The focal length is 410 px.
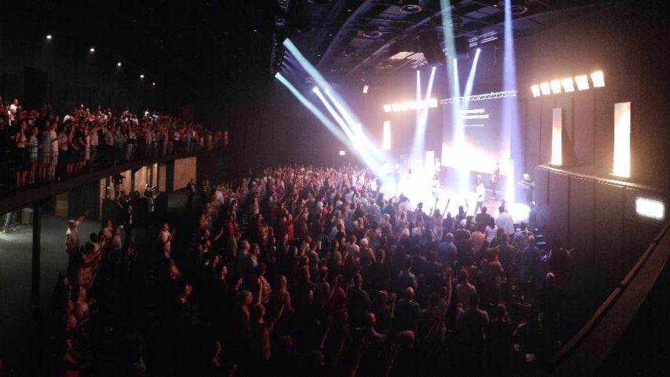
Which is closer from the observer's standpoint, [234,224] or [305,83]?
[234,224]

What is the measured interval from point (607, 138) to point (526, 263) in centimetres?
635

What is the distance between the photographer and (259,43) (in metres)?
13.8

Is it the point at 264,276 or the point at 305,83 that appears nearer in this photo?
the point at 264,276

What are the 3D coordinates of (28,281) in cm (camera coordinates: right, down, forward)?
(-657, 199, 884)

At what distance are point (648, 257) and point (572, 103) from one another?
981 centimetres

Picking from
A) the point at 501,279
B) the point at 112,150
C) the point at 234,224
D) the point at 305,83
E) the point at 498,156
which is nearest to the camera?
the point at 501,279

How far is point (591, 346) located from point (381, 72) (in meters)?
24.2

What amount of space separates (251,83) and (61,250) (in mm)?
18316

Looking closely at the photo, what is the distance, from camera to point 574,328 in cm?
706

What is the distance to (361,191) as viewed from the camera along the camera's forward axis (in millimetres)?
13328

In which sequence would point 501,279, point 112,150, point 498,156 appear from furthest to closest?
point 498,156 → point 112,150 → point 501,279

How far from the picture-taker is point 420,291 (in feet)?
20.1

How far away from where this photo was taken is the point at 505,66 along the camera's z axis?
16.3 m

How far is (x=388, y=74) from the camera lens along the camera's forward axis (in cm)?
2578

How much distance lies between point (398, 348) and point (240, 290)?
2470 millimetres

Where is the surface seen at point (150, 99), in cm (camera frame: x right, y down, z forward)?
(-1066, -515, 2388)

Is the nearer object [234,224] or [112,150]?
[234,224]

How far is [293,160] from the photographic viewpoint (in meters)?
30.8

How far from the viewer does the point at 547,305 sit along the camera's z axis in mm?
5344

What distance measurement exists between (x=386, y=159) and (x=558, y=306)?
22580mm

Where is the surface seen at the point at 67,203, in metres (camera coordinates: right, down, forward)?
(-10.58, 0.60, 16.34)

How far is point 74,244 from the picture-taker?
830cm
